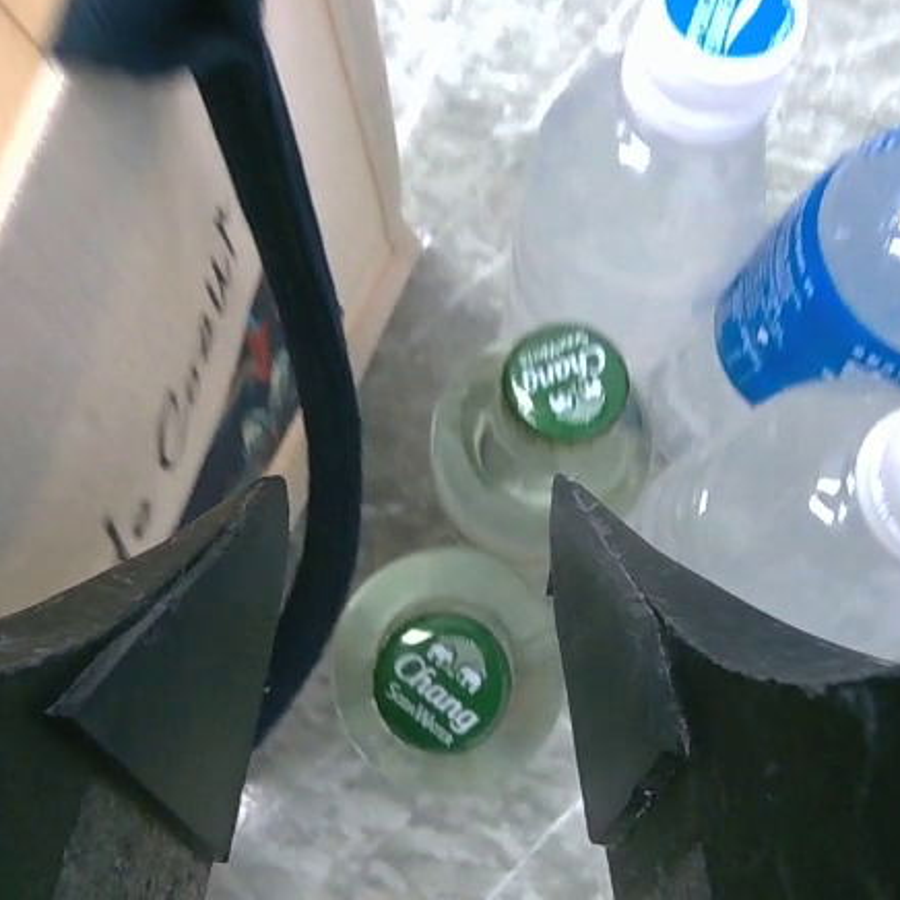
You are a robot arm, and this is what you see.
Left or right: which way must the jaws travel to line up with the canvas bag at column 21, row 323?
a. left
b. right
a
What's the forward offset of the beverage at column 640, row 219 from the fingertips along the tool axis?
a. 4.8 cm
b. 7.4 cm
b
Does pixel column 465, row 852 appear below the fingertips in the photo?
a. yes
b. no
a
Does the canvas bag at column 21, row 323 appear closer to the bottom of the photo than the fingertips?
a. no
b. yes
a
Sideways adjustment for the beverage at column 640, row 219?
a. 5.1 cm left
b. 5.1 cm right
b
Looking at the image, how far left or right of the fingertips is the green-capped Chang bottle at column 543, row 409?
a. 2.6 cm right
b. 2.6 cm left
a
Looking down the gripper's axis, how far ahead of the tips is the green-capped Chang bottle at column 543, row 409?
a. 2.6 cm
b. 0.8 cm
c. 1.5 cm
a
